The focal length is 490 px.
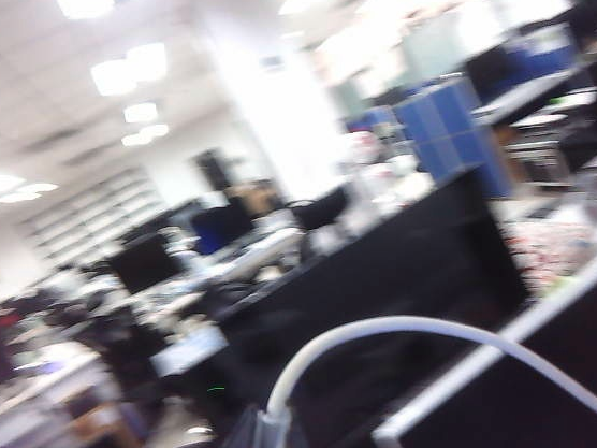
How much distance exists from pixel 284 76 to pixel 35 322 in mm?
2649

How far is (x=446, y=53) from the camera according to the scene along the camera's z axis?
3920mm

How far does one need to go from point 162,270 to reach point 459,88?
238.4cm

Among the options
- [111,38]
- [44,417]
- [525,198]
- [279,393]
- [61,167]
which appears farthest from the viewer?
[61,167]

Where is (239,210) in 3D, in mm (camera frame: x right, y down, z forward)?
(-363, -87, 3041)

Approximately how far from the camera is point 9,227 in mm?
4318

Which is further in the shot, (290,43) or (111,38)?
(290,43)

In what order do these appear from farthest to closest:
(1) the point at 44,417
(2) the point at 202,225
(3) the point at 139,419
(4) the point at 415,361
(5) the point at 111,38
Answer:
1. (5) the point at 111,38
2. (2) the point at 202,225
3. (3) the point at 139,419
4. (1) the point at 44,417
5. (4) the point at 415,361

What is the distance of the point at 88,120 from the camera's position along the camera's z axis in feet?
14.687

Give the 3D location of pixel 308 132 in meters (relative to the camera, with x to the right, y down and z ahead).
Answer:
(0.090, -0.799, 4.261)

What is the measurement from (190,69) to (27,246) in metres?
2.148

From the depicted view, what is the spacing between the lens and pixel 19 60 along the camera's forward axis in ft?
11.133

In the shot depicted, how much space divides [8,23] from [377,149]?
9.128ft

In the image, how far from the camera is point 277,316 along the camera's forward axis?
0.729 meters

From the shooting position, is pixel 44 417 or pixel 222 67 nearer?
pixel 44 417

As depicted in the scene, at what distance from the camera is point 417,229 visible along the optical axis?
2.672 ft

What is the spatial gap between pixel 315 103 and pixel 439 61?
1091 mm

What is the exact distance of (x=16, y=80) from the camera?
3.573 m

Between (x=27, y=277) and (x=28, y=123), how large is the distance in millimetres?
1299

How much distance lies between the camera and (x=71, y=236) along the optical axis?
4.409 m

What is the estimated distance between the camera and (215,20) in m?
4.056

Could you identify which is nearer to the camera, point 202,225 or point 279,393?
point 279,393

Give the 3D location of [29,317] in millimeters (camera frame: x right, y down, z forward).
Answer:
(-1629, 568, 3042)
